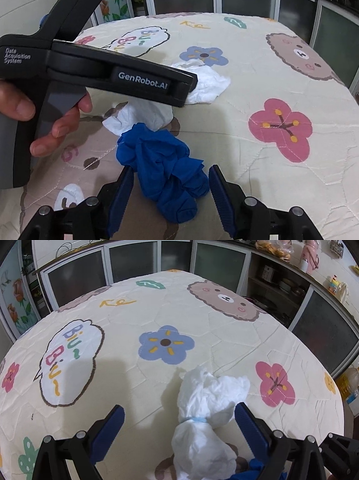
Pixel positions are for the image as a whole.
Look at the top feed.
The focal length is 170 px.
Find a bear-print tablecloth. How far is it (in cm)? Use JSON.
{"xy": [296, 194], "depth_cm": 10.9}
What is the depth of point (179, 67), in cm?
18.2
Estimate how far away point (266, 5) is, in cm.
87.1
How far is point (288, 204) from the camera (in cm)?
10.5
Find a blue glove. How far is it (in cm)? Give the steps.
Position in the image: (163, 166)
Edges: (141, 191), (188, 147)
Apparent size = √((188 - 141)² + (191 - 147)²) = 64 px
Real size ≈ 4.7 cm
Depth = focal length · real size / apparent size = 170 · 4.7 / 64 = 12.5 cm
